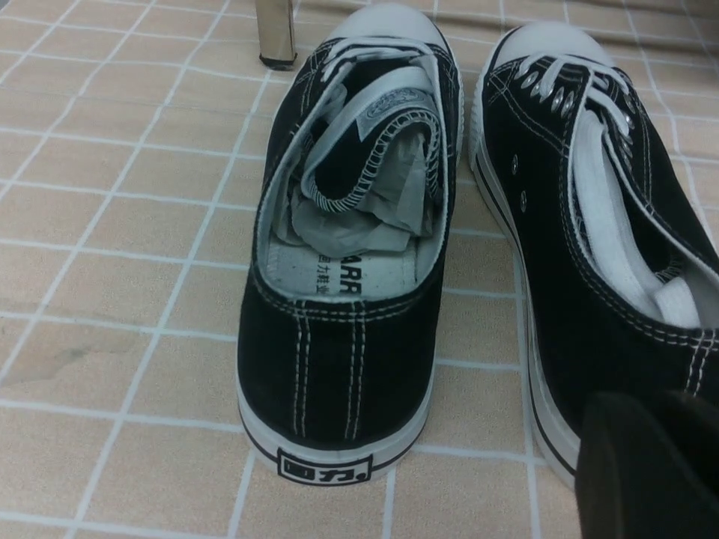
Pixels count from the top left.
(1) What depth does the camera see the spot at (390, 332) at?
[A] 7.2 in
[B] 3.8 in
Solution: A
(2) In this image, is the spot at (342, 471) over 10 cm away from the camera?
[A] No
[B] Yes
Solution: B
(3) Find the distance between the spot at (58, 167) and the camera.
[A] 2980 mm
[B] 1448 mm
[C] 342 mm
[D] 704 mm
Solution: C
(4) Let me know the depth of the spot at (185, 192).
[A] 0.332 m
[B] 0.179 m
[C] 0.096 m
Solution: A
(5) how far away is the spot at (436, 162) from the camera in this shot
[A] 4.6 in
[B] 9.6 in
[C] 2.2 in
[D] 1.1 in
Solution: B
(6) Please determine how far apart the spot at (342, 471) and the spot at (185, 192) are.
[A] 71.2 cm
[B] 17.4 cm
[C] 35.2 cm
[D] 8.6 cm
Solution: B
